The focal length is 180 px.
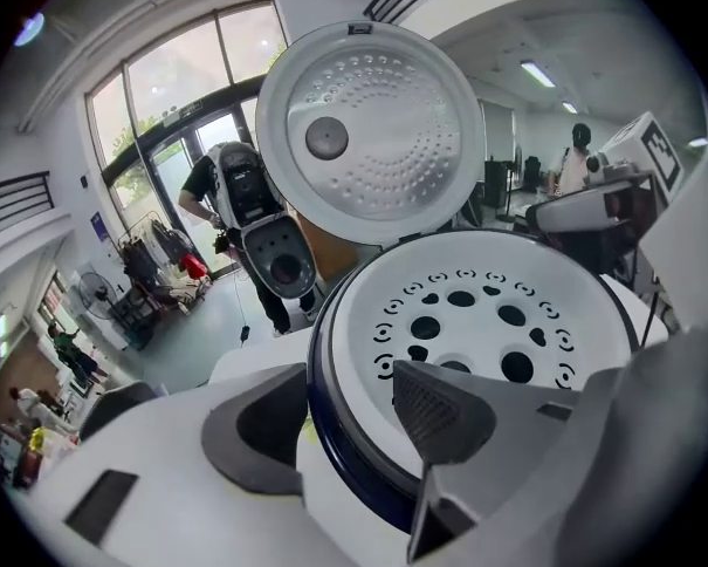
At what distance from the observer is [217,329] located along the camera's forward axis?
5.864ft

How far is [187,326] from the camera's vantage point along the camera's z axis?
1.901 m

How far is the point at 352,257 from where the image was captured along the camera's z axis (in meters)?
2.141

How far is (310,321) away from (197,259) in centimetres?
247.4

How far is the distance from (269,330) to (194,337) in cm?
115.6

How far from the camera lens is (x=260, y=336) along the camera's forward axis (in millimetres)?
1621

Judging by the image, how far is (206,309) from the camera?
6.907ft

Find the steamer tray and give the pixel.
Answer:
(482,318)

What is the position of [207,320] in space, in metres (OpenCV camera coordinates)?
(-1.935, 0.494, 1.933)

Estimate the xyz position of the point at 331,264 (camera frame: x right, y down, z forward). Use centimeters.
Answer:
(-25.4, -22.1, 200.8)

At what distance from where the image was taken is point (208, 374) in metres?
1.350

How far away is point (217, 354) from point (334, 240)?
5.786 feet

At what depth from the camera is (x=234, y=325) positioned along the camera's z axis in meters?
1.801

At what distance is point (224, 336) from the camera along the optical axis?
1.683m
